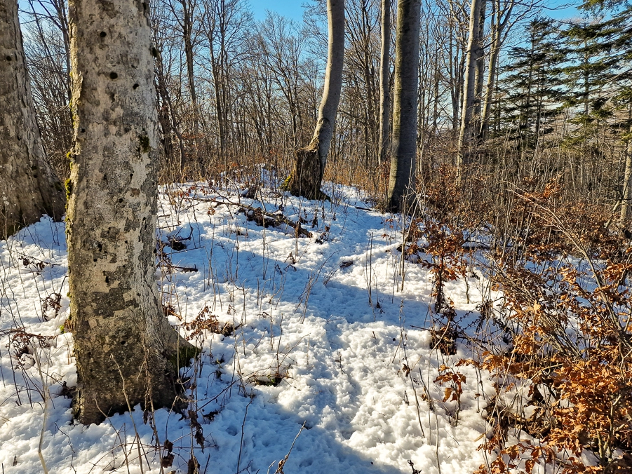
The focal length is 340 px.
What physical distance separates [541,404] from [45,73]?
1313 cm

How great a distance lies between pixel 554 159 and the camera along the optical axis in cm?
820

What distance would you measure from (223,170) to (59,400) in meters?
6.63

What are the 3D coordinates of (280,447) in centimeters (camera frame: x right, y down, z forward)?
(-20, 116, 191)

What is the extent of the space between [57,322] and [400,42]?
577 cm

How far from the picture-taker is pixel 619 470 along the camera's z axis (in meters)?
1.40

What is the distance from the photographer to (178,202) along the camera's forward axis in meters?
5.23

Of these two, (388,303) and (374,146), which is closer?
(388,303)

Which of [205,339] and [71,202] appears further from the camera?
[205,339]

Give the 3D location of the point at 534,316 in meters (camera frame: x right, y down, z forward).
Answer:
(1.19, 0.43, 1.92)

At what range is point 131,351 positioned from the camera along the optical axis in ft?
6.25

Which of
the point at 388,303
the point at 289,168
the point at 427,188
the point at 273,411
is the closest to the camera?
the point at 273,411

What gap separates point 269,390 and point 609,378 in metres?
1.78

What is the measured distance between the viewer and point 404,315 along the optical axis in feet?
10.6

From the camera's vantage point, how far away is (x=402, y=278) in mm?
3513

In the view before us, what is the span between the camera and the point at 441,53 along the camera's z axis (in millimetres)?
17434

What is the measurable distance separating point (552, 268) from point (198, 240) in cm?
375

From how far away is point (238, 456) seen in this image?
1.83 metres

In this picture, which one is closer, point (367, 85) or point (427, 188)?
point (427, 188)

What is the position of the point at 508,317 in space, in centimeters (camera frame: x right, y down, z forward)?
(135, 57, 247)

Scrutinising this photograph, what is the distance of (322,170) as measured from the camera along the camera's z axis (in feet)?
21.1

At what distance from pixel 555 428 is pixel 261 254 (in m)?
3.09

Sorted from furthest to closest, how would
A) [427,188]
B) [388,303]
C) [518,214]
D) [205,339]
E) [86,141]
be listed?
[427,188] > [518,214] > [388,303] > [205,339] > [86,141]
